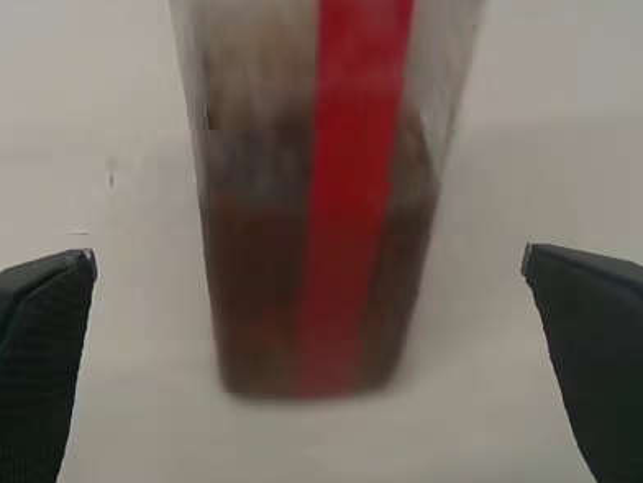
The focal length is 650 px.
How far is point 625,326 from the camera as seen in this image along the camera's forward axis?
0.263ft

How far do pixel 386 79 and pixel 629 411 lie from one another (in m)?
0.052

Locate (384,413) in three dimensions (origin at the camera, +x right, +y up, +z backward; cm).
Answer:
(1.2, -3.4, -13.2)

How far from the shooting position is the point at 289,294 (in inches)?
4.57

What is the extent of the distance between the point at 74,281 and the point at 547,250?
0.069 metres

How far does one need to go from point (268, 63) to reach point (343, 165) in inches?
0.77

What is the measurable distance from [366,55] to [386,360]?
0.223 feet

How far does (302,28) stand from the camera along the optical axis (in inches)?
3.40

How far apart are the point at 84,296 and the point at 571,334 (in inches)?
2.73

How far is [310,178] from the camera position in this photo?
3.94 inches

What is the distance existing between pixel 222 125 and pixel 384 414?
2.70 inches

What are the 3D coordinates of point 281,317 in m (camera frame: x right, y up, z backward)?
(-0.008, -0.014, -0.120)

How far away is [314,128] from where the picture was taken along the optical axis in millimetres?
95

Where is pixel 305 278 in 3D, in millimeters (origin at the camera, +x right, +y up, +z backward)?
(-3, -6, -113)

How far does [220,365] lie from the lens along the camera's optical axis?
0.136 metres

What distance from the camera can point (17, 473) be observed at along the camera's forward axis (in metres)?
0.068

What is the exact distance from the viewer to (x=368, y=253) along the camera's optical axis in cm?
11.2

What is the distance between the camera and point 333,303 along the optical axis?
11.8 centimetres
